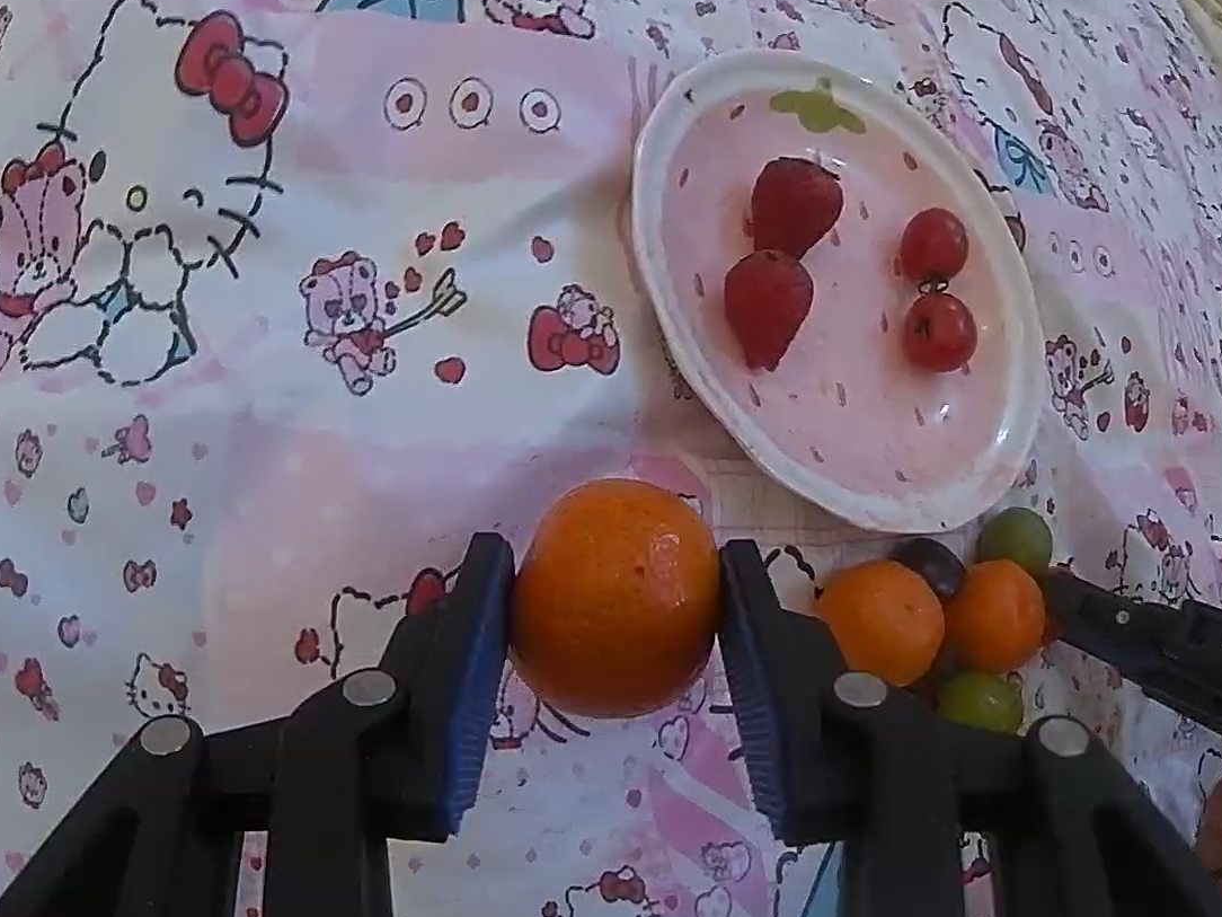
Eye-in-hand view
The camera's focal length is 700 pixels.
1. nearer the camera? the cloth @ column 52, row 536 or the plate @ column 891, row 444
cloth
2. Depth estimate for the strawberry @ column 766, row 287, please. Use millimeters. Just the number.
224
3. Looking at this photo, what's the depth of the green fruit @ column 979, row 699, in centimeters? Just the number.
19.4
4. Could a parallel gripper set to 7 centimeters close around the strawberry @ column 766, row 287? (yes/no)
yes
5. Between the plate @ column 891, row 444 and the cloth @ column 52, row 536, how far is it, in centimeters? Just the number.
27.0
